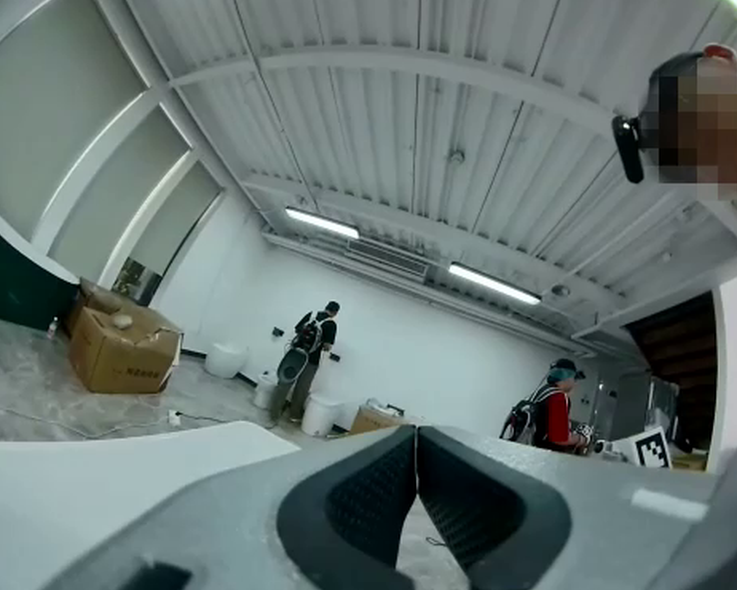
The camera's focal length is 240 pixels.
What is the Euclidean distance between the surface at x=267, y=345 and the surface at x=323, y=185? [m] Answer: 2.81m.
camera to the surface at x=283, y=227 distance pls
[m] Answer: 4.63m.
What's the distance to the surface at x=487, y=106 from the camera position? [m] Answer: 1.31m.
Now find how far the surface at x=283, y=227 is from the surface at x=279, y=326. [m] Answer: 1.88m.
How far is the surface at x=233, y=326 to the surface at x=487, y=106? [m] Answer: 4.93m.
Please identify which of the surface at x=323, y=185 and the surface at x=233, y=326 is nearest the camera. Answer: The surface at x=323, y=185.
